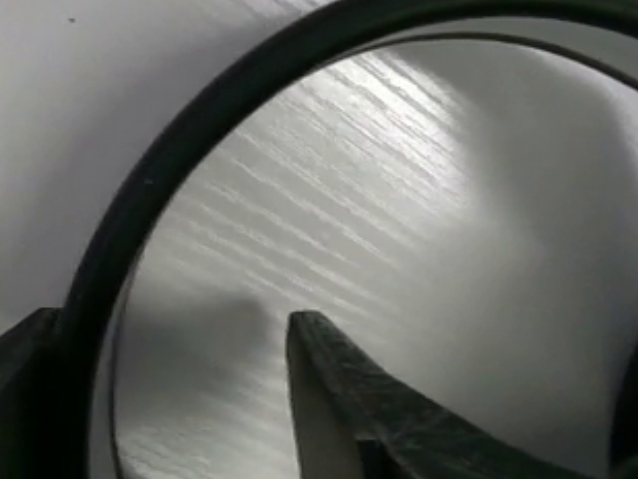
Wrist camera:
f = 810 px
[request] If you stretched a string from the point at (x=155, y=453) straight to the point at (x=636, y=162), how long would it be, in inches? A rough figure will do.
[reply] 5
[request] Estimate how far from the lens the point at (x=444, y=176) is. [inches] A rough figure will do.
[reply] 6
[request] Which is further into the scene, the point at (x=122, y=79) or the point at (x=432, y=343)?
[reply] point at (x=432, y=343)
